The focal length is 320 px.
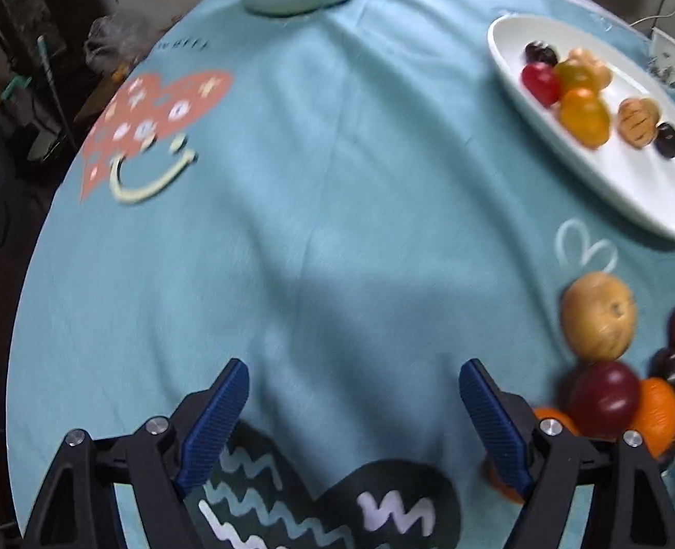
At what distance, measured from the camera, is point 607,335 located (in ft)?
0.338

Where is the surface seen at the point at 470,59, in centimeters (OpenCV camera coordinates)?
(10.5, -17.6, 19.7)

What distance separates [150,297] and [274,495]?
119mm

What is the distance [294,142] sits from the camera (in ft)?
0.579

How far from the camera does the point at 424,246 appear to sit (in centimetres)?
15.1

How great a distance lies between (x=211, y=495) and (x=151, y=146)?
0.221 meters

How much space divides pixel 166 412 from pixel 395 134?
199 mm

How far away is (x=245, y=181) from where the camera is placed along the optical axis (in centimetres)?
16.9

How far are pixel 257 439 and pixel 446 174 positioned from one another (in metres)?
0.165

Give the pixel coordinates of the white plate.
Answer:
[663,197]

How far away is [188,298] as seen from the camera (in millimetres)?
150

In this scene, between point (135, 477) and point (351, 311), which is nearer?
point (135, 477)

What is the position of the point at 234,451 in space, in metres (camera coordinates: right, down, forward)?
(-0.049, 0.081, 0.125)

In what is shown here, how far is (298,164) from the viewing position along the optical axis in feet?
0.561

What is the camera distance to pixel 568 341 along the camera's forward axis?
12.1cm

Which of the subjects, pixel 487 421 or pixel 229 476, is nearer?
pixel 487 421

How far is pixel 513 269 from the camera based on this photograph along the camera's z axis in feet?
0.469
